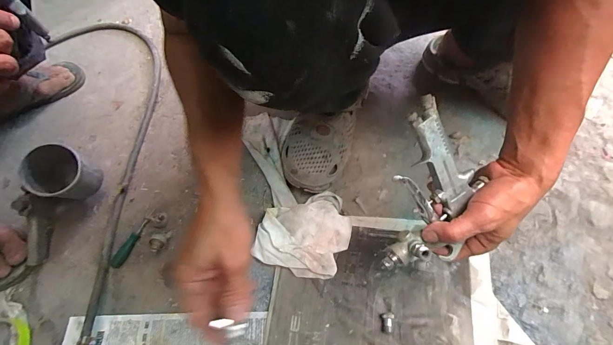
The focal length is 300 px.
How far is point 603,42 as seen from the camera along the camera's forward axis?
24.7 cm

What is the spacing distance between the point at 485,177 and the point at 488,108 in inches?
10.09

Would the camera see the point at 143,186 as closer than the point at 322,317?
No

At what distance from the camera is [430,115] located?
0.302 m

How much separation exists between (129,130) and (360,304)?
58.2cm

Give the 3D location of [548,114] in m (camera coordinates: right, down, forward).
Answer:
(0.224, -0.054, 0.278)

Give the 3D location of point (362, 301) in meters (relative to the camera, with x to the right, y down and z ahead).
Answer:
(0.081, 0.187, 0.435)

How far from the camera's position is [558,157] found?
0.276 m

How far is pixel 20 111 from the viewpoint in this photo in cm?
68.1

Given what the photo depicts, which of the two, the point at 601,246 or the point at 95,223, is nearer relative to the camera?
the point at 601,246

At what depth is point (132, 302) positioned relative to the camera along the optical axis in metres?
0.479

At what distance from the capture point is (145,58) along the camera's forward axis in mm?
733

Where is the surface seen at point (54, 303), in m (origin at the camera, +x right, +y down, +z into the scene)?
(-0.424, 0.221, 0.505)

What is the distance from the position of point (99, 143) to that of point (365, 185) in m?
0.577

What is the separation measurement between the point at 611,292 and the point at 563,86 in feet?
1.043

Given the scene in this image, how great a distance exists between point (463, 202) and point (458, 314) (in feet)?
0.620

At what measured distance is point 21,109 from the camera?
2.221 feet

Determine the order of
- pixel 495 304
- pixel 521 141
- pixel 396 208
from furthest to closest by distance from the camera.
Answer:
pixel 396 208
pixel 495 304
pixel 521 141

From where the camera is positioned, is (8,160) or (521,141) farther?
(8,160)

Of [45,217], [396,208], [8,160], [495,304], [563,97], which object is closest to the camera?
[563,97]

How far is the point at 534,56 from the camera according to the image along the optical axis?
278mm

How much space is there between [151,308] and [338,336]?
0.952 ft

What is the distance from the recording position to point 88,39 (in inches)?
30.90
